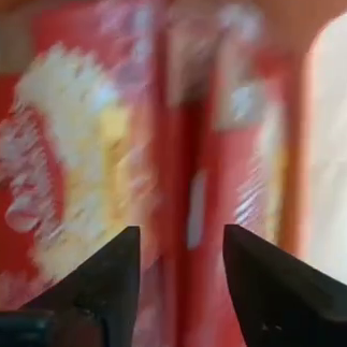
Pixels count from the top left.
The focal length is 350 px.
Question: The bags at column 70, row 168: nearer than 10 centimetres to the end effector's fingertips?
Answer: yes

